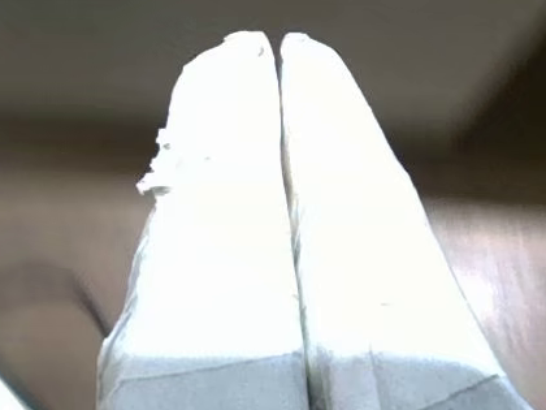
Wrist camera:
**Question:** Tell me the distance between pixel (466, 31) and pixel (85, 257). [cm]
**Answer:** ~52.2 centimeters.

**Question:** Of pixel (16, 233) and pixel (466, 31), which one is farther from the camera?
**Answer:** Pixel (16, 233).

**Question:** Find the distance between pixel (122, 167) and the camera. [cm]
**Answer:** ~99.0 centimeters.

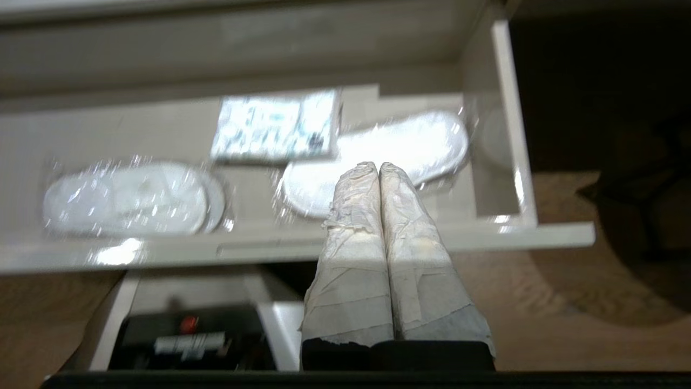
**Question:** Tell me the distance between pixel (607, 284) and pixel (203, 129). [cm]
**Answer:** ~98.0 centimeters.

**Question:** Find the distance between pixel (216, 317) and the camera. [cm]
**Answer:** ~64.5 centimeters.

